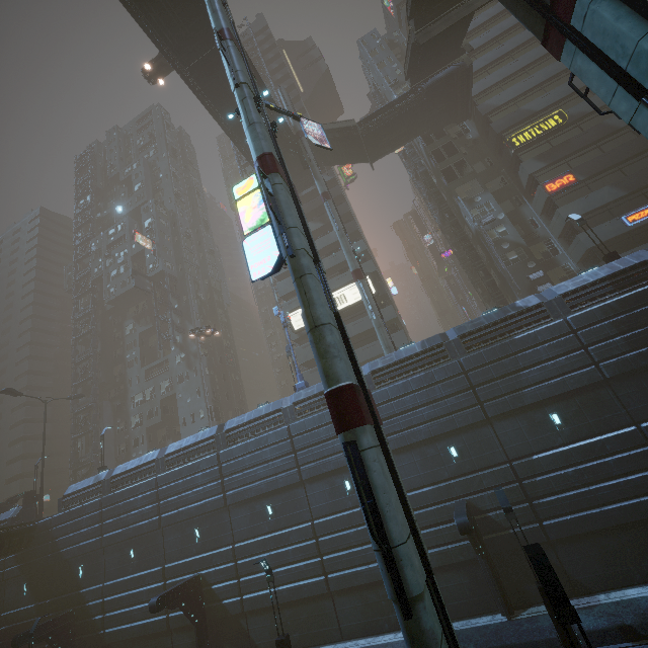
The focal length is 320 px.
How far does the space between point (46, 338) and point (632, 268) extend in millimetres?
86514

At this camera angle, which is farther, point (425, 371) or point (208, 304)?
point (208, 304)

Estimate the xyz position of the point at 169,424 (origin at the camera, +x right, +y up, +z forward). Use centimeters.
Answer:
(-2188, -1427, 4591)

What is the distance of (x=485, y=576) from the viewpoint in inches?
627

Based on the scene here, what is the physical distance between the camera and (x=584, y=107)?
30.4 meters

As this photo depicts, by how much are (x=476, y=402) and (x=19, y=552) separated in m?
40.2

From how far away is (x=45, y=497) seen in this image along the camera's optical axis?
4884cm

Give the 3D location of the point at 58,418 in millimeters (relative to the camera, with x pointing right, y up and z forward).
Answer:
(-50757, -18079, 61875)

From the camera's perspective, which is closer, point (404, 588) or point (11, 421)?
point (404, 588)

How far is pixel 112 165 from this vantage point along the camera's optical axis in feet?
216

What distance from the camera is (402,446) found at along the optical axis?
19.2 metres

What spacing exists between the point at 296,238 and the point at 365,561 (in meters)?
18.3

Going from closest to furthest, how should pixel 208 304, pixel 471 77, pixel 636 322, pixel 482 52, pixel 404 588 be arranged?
pixel 404 588 → pixel 636 322 → pixel 471 77 → pixel 482 52 → pixel 208 304

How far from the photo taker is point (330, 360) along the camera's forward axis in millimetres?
8617

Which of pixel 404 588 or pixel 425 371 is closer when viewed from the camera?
pixel 404 588

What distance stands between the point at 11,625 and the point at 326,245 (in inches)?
1762

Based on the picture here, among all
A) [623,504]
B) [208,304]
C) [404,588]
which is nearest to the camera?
[404,588]

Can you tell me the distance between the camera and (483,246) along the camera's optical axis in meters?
32.5

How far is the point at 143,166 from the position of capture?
61.6 meters

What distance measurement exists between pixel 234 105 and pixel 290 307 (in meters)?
20.9

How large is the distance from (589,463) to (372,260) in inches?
1025

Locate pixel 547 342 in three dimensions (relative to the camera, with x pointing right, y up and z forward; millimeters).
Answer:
(12478, -1047, 18109)

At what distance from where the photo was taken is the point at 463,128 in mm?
38156
